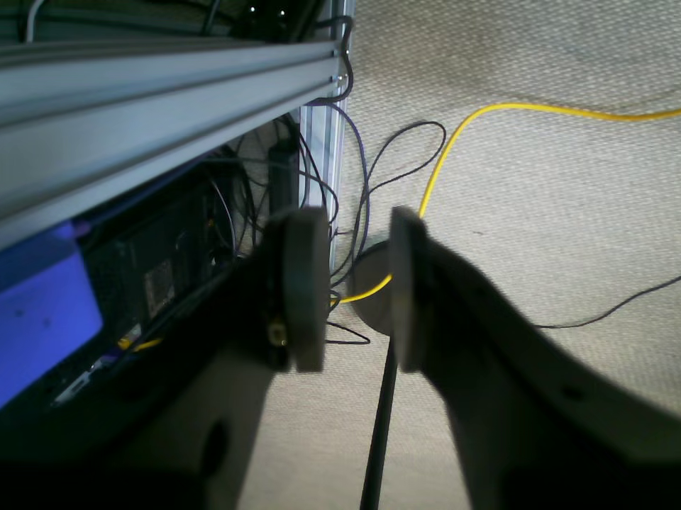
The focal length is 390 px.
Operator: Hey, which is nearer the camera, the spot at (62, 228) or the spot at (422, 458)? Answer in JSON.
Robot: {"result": "spot at (62, 228)"}
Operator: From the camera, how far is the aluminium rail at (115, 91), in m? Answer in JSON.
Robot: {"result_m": 0.179}
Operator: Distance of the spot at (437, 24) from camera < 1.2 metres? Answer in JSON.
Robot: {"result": true}
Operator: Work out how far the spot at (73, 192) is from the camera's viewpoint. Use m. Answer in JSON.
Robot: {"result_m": 0.168}
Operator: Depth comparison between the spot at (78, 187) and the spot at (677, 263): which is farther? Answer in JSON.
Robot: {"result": "spot at (677, 263)"}
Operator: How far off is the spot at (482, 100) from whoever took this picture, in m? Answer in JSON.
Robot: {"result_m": 0.563}
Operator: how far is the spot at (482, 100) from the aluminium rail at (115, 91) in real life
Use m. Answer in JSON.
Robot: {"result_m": 0.517}
